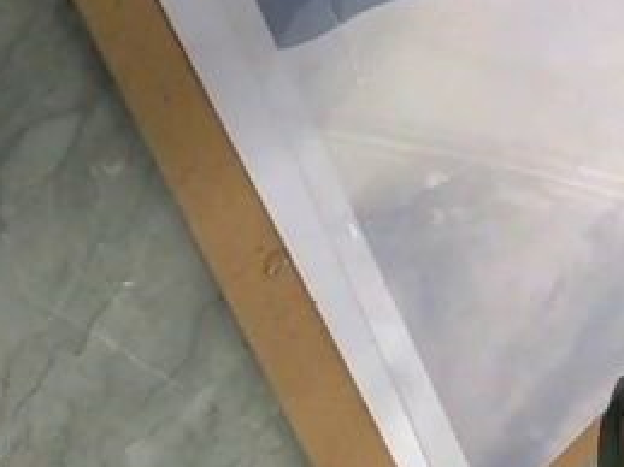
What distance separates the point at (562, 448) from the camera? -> It's 10.7 in away.
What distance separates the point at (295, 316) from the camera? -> It's 8.2 in away.
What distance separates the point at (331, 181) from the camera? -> It's 8.2 in away.
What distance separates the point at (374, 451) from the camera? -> It's 9.1 in away.
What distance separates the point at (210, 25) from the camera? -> It's 7.2 in away.
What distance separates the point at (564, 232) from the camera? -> It's 9.9 in away.
